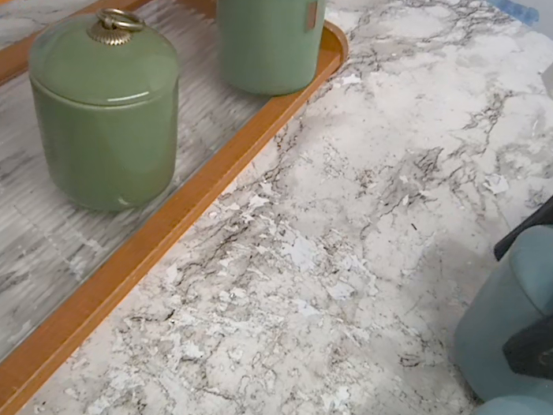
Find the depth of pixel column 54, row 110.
260 millimetres
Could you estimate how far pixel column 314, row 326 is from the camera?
306 millimetres
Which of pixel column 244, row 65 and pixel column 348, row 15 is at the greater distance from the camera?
Pixel column 348, row 15
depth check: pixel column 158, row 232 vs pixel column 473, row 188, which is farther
Pixel column 473, row 188
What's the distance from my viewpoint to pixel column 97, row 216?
320 millimetres
